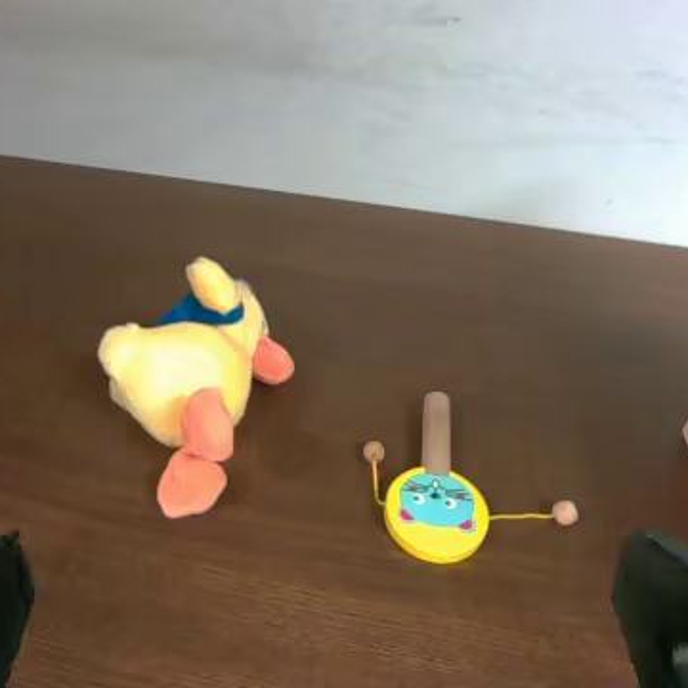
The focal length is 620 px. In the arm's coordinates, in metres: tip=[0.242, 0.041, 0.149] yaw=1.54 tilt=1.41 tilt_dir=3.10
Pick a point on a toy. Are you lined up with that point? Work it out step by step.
Toy: pixel (182, 364)
Going straight down, the gripper lands: below the image
Offset right in the image ≈ -0.064 m
Offset up in the image ≈ 0.185 m
Image right, in the arm's axes = (cos(yaw), sin(yaw)) = (cos(1.54), sin(1.54)) = (0.031, 1.000)
Image up, in the arm's axes = (-sin(yaw), cos(yaw)) = (-1.000, 0.031)
Move = offset right * image right + offset up * image up = -0.064 * (0.031, 1.000) + 0.185 * (-1.000, 0.031) = (-0.187, -0.058) m
Goal = tip + move = (0.242, 0.041) + (-0.187, -0.058) = (0.055, -0.017) m
Distance to move = sqrt((-0.187)^2 + (-0.058)^2) = 0.196 m
Lined up (within 0.02 m)? 0.196 >= 0.02, so no
